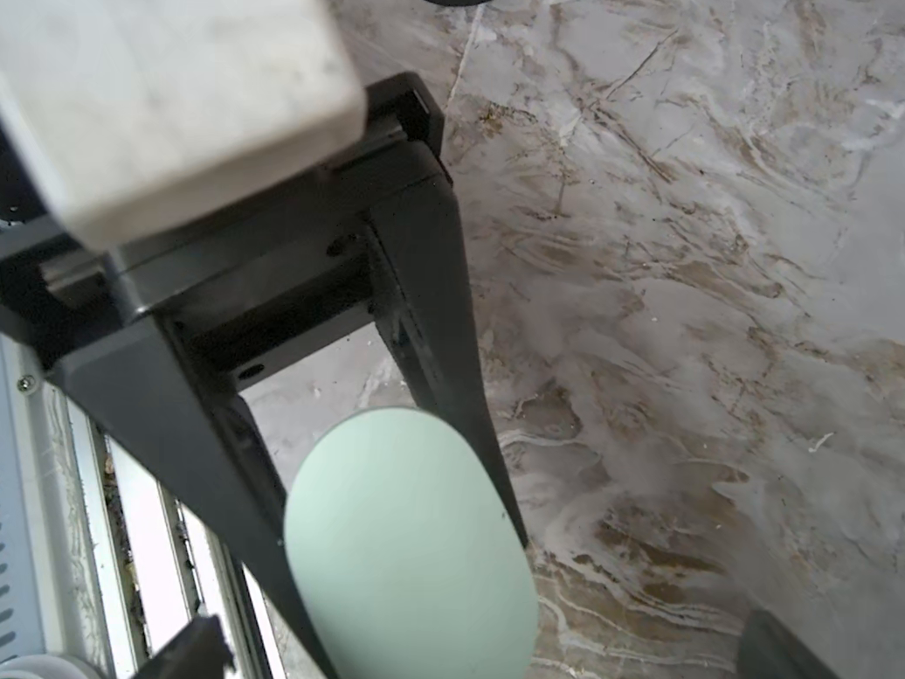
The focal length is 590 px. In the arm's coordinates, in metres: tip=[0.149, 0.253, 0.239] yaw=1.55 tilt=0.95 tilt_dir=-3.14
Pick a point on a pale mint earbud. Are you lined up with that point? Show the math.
Pale mint earbud: pixel (410, 565)
Going straight down, the gripper lands at: (478, 646)
Gap right in the picture: about -0.012 m
Gap up in the picture: about 0.013 m
Picture right, in the arm's axes = (cos(yaw), sin(yaw)) = (cos(1.55), sin(1.55)) = (0.021, 1.000)
Picture up, in the arm's axes = (-sin(yaw), cos(yaw)) = (-1.000, 0.021)
Move = gap right * picture right + gap up * picture up = -0.012 * (0.021, 1.000) + 0.013 * (-1.000, 0.021) = (-0.013, -0.012) m
Goal = tip + move = (0.149, 0.253) + (-0.013, -0.012) = (0.136, 0.241) m
Length of the move = sqrt((-0.013)^2 + (-0.012)^2) = 0.018 m
Lined up (within 0.02 m)? 0.018 < 0.02, so yes
